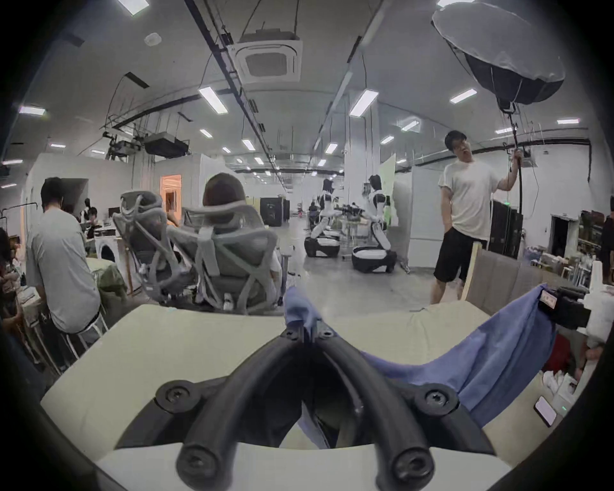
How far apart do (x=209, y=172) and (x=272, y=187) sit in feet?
8.162

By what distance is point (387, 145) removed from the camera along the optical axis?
533.4cm

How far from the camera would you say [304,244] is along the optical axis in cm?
350.4

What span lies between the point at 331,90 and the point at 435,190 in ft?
14.168

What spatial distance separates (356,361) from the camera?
6.8cm

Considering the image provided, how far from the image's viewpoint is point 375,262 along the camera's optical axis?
2.601 m

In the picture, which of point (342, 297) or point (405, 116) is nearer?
point (342, 297)

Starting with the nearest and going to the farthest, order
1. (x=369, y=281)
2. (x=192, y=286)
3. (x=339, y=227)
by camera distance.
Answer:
1. (x=192, y=286)
2. (x=369, y=281)
3. (x=339, y=227)

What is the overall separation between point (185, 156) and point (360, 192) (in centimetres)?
591.9

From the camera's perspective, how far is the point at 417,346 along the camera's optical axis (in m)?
0.564

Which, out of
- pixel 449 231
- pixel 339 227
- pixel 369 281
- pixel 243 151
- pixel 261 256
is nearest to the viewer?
pixel 261 256

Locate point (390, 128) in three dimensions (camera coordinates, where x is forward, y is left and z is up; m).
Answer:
(5.024, -2.875, 4.099)

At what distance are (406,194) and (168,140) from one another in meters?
6.573

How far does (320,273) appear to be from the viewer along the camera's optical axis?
264.1cm

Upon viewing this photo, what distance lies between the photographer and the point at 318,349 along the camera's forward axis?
0.084 meters

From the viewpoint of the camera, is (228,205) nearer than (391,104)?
Yes

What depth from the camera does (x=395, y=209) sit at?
315.8 centimetres

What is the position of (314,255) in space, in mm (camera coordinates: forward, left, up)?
(3509, -139, -182)

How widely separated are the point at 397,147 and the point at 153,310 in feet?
23.953

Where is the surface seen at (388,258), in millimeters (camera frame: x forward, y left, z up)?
(2574, -1214, -190)

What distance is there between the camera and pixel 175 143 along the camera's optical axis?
426.2cm

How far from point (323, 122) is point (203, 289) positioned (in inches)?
264.70

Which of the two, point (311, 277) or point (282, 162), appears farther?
point (282, 162)
